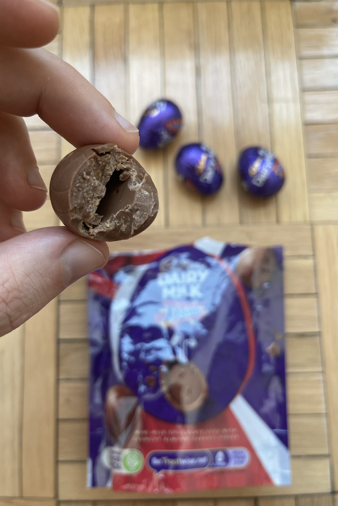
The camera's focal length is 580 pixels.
what is distance of the surface at x=47, y=30 to the camera
Use cm. 25.0
Estimate how far from the lens the purple foil wrapper at pixel x=199, y=168 is. Use cm. 35.5
Give the 3D distance separating the chocolate packaging bag at pixel x=188, y=369 and the wrapped chocolate egg at pixel x=159, y=124. Use cm. 15.2
How far back from the lens is the chocolate packaging bag in cm? 34.7
Which is farther out, the surface at x=189, y=24 or the surface at x=151, y=431? surface at x=189, y=24
How far back from the lens is the wrapped chocolate egg at pixel x=159, y=124 in cm? 36.1
